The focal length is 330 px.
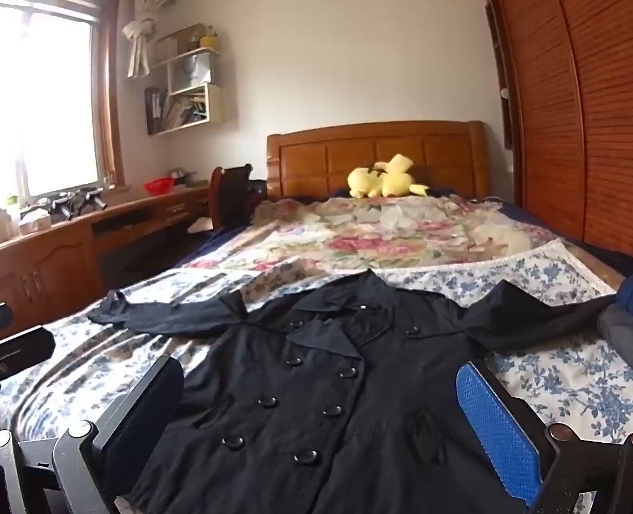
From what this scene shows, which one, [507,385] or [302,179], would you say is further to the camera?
[302,179]

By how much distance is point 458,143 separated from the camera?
1878 mm

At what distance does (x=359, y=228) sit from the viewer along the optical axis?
4.968 feet

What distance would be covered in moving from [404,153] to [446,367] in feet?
5.800

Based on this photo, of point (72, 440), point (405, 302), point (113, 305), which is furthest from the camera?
point (113, 305)

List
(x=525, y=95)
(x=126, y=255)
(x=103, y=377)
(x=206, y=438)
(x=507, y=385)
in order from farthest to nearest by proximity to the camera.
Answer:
1. (x=126, y=255)
2. (x=525, y=95)
3. (x=103, y=377)
4. (x=507, y=385)
5. (x=206, y=438)

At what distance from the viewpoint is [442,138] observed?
1898mm

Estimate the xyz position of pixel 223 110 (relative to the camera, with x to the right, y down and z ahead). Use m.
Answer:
(-0.686, -1.082, 2.205)

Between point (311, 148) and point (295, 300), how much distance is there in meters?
1.593

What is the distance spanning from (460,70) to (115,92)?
2.296m

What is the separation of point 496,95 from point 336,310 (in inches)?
79.02

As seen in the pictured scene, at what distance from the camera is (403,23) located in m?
1.770

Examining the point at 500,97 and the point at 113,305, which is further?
the point at 500,97

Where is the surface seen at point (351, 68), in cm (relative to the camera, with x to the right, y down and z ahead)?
(23.1, -126.5, 195.0)

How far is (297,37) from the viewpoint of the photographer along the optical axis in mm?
1945

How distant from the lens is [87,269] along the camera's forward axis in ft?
3.921

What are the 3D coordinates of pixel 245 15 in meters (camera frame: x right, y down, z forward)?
(-0.533, -1.805, 1.946)

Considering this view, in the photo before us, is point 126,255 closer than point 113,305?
No

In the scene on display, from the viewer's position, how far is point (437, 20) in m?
1.708

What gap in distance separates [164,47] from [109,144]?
3.025 feet

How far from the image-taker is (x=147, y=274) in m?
1.456

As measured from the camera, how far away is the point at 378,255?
1.059m

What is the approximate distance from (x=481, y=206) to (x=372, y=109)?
3.151 ft
